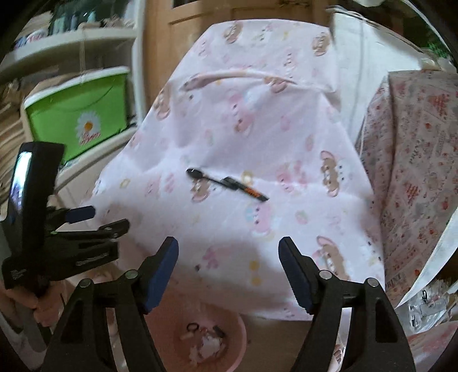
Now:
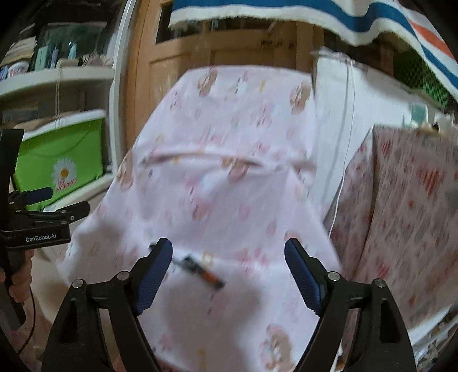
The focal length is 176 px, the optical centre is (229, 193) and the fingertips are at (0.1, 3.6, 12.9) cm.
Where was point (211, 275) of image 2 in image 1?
[254, 190]
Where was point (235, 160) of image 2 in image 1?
[275, 79]
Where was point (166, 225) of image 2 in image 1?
[205, 145]
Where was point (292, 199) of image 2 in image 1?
[326, 118]
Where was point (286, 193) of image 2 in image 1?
[320, 112]
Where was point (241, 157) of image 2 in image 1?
[280, 77]
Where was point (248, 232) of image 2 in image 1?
[289, 145]
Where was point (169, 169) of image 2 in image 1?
[210, 90]
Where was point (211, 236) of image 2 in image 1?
[253, 151]
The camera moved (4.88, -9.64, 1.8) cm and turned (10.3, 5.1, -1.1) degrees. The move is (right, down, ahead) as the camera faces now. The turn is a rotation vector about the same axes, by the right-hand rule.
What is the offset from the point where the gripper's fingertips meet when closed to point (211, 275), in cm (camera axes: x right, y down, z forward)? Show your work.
Same point in image 1: (254, 190)
Lens distortion: too large to triangulate
Depth ≈ 29.6 cm
Right of the camera ≈ -3.3 cm
Down from the camera ≈ 15.1 cm
From the fingertips = (right, down, depth) − fingertips = (-3.3, 15.1, 29.6) − (0.1, 3.6, 12.9) = (-3.4, 11.5, 16.7) cm
Between the fingers? no
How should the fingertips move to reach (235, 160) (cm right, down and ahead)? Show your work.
Same point in image 1: (275, 79)
Lens distortion: too large to triangulate
Depth ≈ 26.1 cm
Right of the camera = (x − centre x) × depth / focal length = (235 − 229) × 26.1 / 176 = 0.9 cm
Down from the camera = (y − centre y) × depth / focal length = (160 − 193) × 26.1 / 176 = -4.9 cm
From the fingertips = (right, down, depth) − fingertips = (0.9, -4.9, 26.1) − (0.1, 3.6, 12.9) = (0.8, -8.5, 13.2) cm
Between the fingers? no
